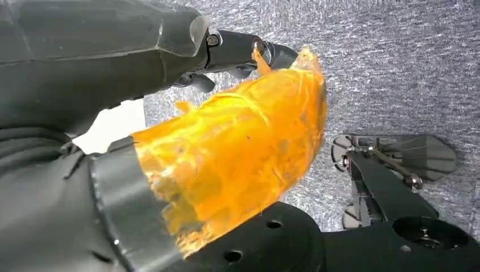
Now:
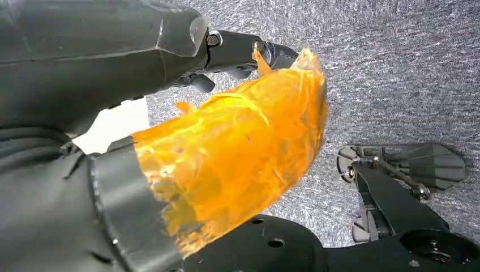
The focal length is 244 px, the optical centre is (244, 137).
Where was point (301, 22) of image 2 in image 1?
[302, 7]
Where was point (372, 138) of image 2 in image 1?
[368, 128]
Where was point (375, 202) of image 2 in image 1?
[369, 190]
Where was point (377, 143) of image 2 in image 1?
[372, 133]
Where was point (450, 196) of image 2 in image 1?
[439, 187]
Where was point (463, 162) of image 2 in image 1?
[455, 154]
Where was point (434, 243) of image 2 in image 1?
[425, 230]
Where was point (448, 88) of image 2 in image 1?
[446, 80]
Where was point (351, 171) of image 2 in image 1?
[345, 160]
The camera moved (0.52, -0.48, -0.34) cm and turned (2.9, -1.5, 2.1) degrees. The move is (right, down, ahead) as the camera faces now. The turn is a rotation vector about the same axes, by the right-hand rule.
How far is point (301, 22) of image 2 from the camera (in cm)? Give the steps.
Match in image 1: (302, 7)
Lens distortion: small
With the camera's turn undone = (302, 7) rotated by (-2.9, 1.5, -2.1) degrees = (303, 20)
Shift in x = 303 − 301 = 2 px, too small to triangulate
Depth ≈ 58.4 cm
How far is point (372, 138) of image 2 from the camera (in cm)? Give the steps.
Match in image 1: (368, 128)
Lens distortion: small
With the camera's turn undone = (368, 128) rotated by (-2.9, 1.5, -2.1) degrees = (376, 136)
Shift in x = 376 − 372 = 4 px, too small to triangulate
Depth ≈ 52.6 cm
